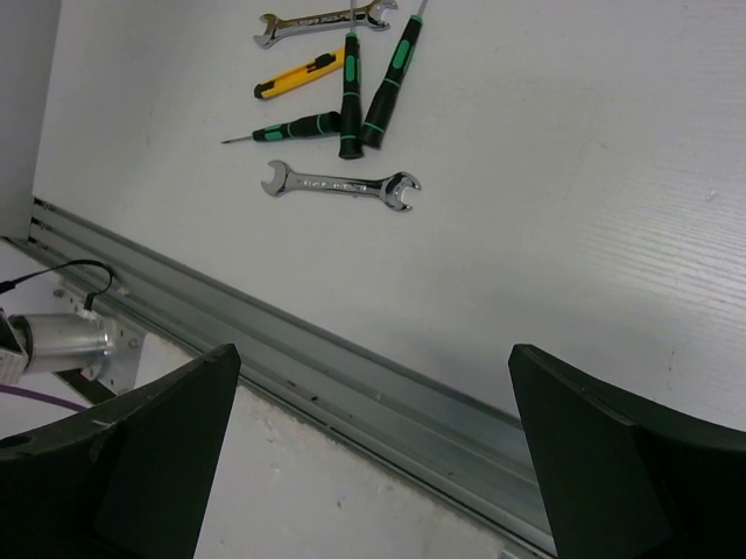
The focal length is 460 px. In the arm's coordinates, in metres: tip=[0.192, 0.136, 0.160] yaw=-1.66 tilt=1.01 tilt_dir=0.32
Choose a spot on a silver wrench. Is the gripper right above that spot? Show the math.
Silver wrench: pixel (389, 189)
Going straight down, the gripper lands at: (517, 327)
Error right in the image ≈ -0.089 m
Error up in the image ≈ 0.101 m
Image right, in the arm's axes = (cos(yaw), sin(yaw)) = (cos(-1.66), sin(-1.66)) = (-0.089, -0.996)
Image up, in the arm's axes = (-sin(yaw), cos(yaw)) = (0.996, -0.089)
Move = error right · image right + error up · image up = -0.089 · (-0.089, -0.996) + 0.101 · (0.996, -0.089) = (0.109, 0.080) m
Target = tip + move = (0.192, 0.136) + (0.109, 0.080) = (0.301, 0.216) m
Length of the move = √(0.109² + 0.080²) = 0.135 m
Lined up (within 0.02 m)? 0.135 ≥ 0.02, so no
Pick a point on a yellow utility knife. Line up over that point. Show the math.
Yellow utility knife: pixel (328, 63)
Going straight down, the gripper lands at: (517, 327)
Error right in the image ≈ -0.144 m
Error up in the image ≈ 0.213 m
Image right, in the arm's axes = (cos(yaw), sin(yaw)) = (cos(-1.66), sin(-1.66)) = (-0.089, -0.996)
Image up, in the arm's axes = (-sin(yaw), cos(yaw)) = (0.996, -0.089)
Move = error right · image right + error up · image up = -0.144 · (-0.089, -0.996) + 0.213 · (0.996, -0.089) = (0.225, 0.124) m
Target = tip + move = (0.192, 0.136) + (0.225, 0.124) = (0.417, 0.260) m
Length of the move = √(0.225² + 0.124²) = 0.257 m
Already lined up (within 0.02 m)? 0.257 ≥ 0.02, so no
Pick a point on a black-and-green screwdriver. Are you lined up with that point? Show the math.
Black-and-green screwdriver: pixel (317, 125)
Going straight down, the gripper lands at: (517, 327)
Error right in the image ≈ -0.149 m
Error up in the image ≈ 0.160 m
Image right, in the arm's axes = (cos(yaw), sin(yaw)) = (cos(-1.66), sin(-1.66)) = (-0.089, -0.996)
Image up, in the arm's axes = (-sin(yaw), cos(yaw)) = (0.996, -0.089)
Move = error right · image right + error up · image up = -0.149 · (-0.089, -0.996) + 0.160 · (0.996, -0.089) = (0.173, 0.134) m
Target = tip + move = (0.192, 0.136) + (0.173, 0.134) = (0.365, 0.270) m
Length of the move = √(0.173² + 0.134²) = 0.219 m
Lined up (within 0.02 m)? 0.219 ≥ 0.02, so no
